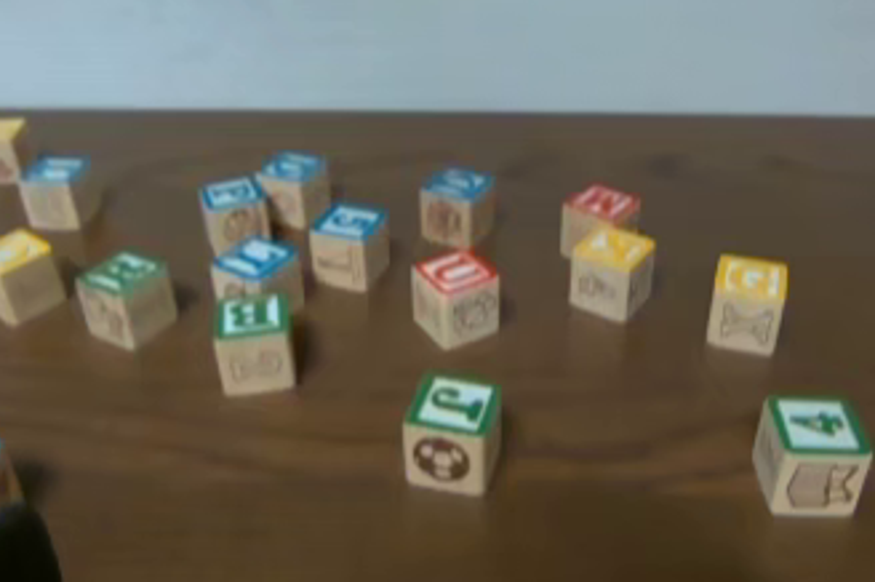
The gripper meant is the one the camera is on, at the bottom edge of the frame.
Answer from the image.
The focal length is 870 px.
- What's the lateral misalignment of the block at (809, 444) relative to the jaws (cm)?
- 11.8 centimetres to the right
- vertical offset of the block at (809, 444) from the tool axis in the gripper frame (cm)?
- 11.7 centimetres down
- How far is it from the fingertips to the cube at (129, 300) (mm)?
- 325 millimetres
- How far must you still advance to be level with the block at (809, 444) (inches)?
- 6.8 inches
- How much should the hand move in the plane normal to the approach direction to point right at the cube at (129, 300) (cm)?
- 15.1 centimetres to the left / 11.2 centimetres down
